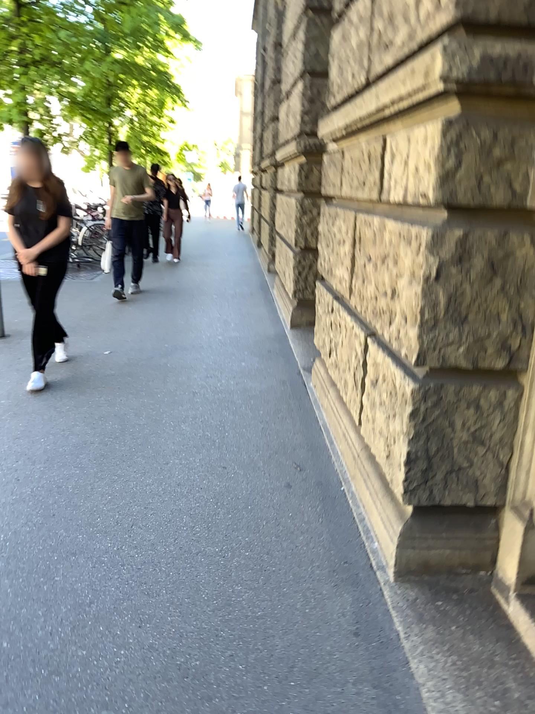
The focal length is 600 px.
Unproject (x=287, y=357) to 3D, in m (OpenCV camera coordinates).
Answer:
(0.15, 0.02, 4.91)

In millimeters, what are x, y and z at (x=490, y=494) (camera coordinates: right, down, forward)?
(784, 490, 2107)

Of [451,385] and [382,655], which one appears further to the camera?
[451,385]

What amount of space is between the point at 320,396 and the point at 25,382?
2.07 metres

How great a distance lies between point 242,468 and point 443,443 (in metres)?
1.23

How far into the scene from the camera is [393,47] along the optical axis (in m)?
2.22

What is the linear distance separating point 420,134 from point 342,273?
1302 millimetres

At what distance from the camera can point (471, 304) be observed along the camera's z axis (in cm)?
189

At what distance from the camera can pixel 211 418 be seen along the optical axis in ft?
11.9

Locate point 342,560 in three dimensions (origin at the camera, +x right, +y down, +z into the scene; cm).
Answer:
(28, 78, 228)

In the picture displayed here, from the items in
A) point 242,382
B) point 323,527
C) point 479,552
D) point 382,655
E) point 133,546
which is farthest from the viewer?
point 242,382

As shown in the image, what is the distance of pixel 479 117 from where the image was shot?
70.2 inches

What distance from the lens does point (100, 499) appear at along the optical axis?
106 inches

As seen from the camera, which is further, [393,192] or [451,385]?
[393,192]

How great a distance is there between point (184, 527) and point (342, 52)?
2560mm

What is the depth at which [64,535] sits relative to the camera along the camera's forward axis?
240 centimetres

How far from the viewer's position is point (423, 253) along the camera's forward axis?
1853 mm

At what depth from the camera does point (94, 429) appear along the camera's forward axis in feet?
11.3

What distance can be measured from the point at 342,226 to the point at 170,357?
2.16 metres

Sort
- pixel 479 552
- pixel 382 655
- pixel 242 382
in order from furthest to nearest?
pixel 242 382
pixel 479 552
pixel 382 655

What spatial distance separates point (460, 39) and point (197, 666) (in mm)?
1963

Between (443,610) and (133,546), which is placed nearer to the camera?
(443,610)

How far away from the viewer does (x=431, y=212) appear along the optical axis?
187 centimetres
